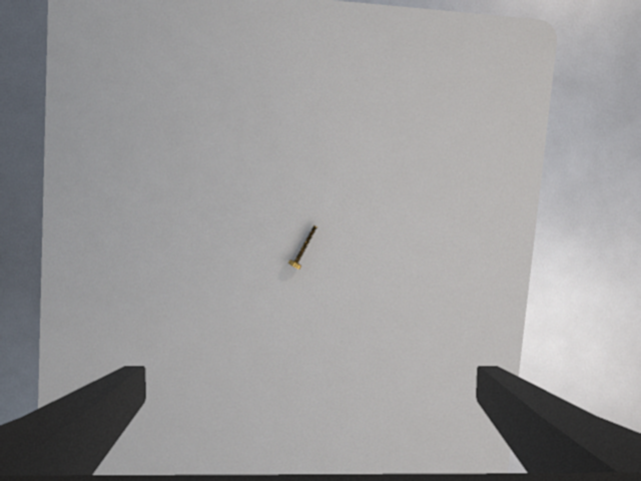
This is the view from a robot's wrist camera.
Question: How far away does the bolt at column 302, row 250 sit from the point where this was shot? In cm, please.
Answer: about 30.4 cm

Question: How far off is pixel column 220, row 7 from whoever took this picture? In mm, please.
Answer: about 295 mm

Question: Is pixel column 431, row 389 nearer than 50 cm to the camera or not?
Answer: yes

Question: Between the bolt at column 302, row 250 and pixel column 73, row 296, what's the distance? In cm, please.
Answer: about 16.6 cm

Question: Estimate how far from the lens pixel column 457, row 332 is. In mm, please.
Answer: about 319 mm

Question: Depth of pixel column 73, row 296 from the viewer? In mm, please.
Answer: about 308 mm

